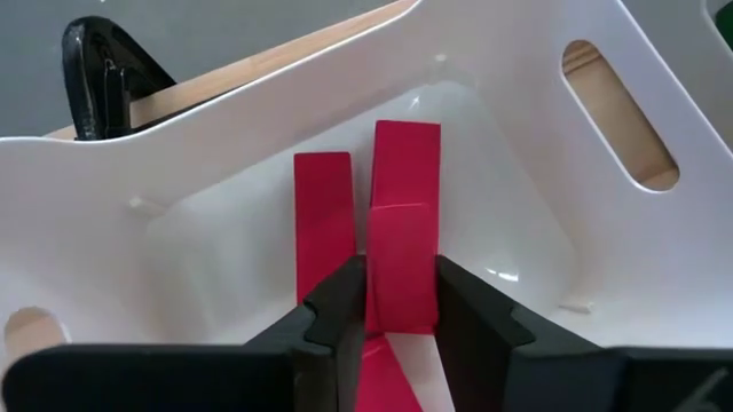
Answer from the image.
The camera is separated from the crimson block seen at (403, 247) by ten centimetres.
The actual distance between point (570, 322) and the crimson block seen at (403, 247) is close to ten centimetres.
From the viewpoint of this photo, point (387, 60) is fifteen centimetres away.
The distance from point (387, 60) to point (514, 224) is nine centimetres.
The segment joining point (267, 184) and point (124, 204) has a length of six centimetres.
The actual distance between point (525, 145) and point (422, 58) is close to six centimetres.
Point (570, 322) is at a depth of fifteen centimetres.
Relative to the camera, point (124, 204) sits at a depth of fourteen centimetres.
